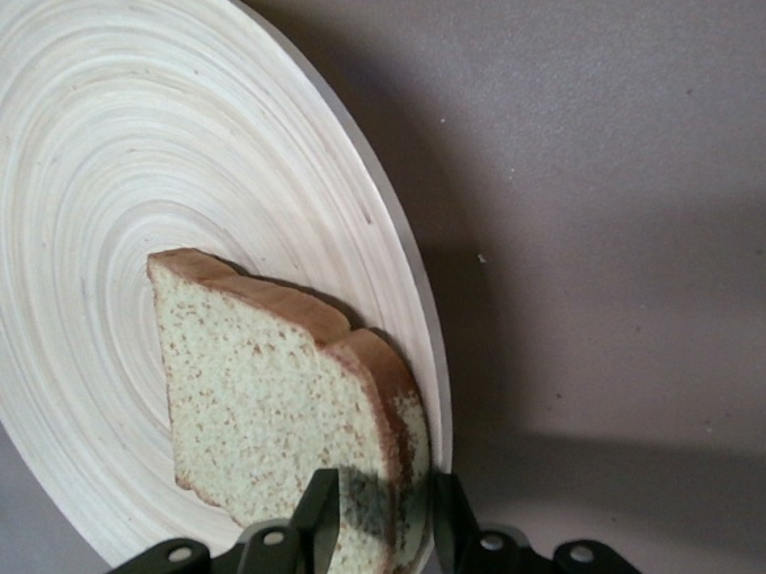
Which way should you move, and how far in each direction, so you point directly at the bread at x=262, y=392? Use a full sentence.
=> Move the gripper 4.4 centimeters to the left and 3.2 centimeters up.
The plate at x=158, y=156 — how much sideways and how much up or down to line up? Tell me briefly.
=> Slide 10.2 centimeters to the left and 12.1 centimeters up.
How much further along its pointing direction must the tool tip go to reach the level of the plate? Tell me briefly.
=> The plate: 6.6 centimeters.
What is the remaining forward travel for the fingers to reach the bread? Tell me briefly.
=> The bread is 1.5 centimeters ahead.
